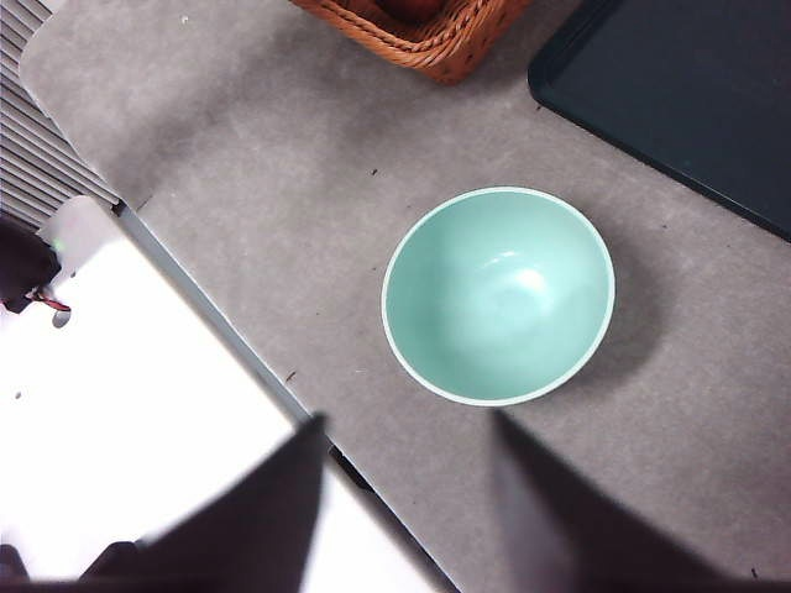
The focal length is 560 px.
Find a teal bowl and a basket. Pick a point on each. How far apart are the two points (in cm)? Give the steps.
Teal bowl: pixel (498, 290), depth ≈ 34.4 cm
Basket: pixel (443, 48), depth ≈ 34.5 cm
Difference in the image plane ≈ 15.4 cm
Depth difference = 34.5 - 34.4 = 0.1 cm
Total distance = sqrt(difference in the image plane^2 + depth difference^2) = sqrt(15.4^2 + 0.1^2) = 15.4 cm
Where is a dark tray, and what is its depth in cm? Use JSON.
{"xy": [680, 80], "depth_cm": 34.7}
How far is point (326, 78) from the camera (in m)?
0.455
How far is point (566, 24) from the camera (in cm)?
38.8
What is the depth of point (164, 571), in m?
0.068
